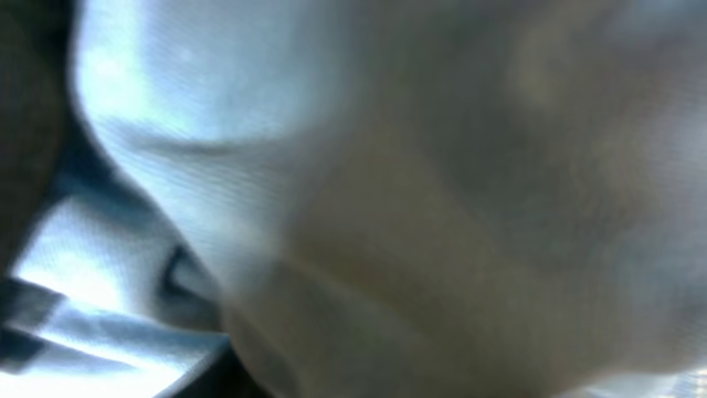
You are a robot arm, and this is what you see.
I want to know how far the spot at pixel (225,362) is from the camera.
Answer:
approx. 64 millimeters
